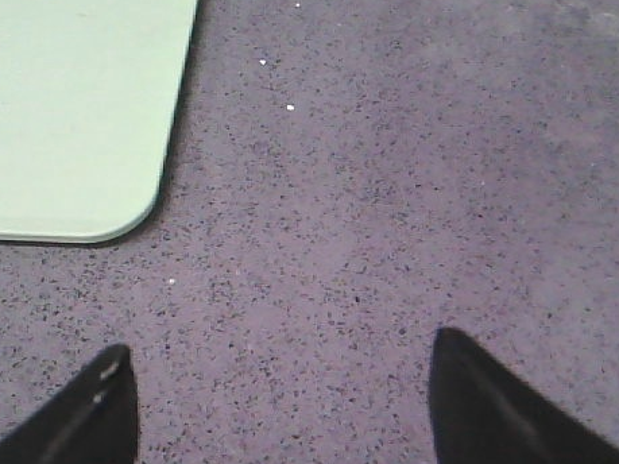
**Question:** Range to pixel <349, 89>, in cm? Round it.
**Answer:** Pixel <349, 89> sits about 43 centimeters away.

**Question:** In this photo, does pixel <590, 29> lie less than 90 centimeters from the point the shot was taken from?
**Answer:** Yes.

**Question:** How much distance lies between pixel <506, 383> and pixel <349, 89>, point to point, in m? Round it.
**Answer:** Best guess: 0.35 meters.

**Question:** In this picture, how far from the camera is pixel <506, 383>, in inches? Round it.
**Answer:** 4 inches from the camera.

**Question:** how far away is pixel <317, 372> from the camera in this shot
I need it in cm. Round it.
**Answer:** 31 centimeters or so.

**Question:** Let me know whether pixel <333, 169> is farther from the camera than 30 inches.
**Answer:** No.

